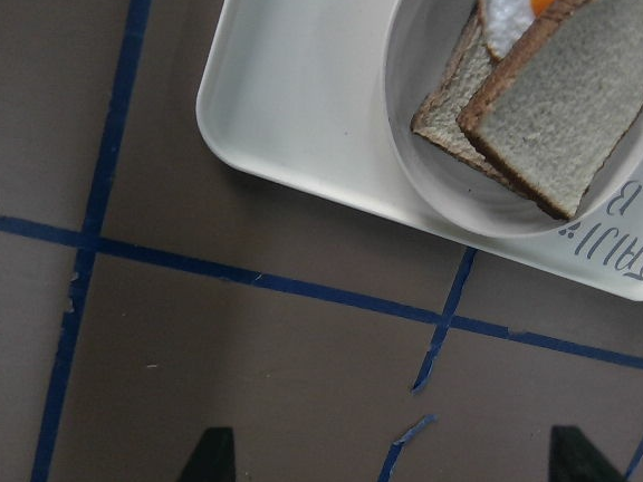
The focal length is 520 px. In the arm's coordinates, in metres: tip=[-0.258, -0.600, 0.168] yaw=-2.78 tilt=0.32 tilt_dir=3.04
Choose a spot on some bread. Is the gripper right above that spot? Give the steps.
Bread: at (553, 108)
Where the gripper would land: (284, 276)
Offset right in the picture ≈ 0.159 m
Offset up in the picture ≈ 0.100 m
Picture right, in the arm's axes = (cos(yaw), sin(yaw)) = (cos(-2.78), sin(-2.78)) = (-0.935, -0.354)
Picture up, in the arm's axes = (-sin(yaw), cos(yaw)) = (0.354, -0.935)
Move = offset right × picture right + offset up × picture up = 0.159 × (-0.935, -0.354) + 0.100 × (0.354, -0.935) = (-0.113, -0.150) m
Target = tip + move = (-0.258, -0.600) + (-0.113, -0.150) = (-0.371, -0.750) m
Length of the move = √((-0.113)² + (-0.150)²) = 0.188 m
Lined up (within 0.02 m)? 0.188 ≥ 0.02, so no
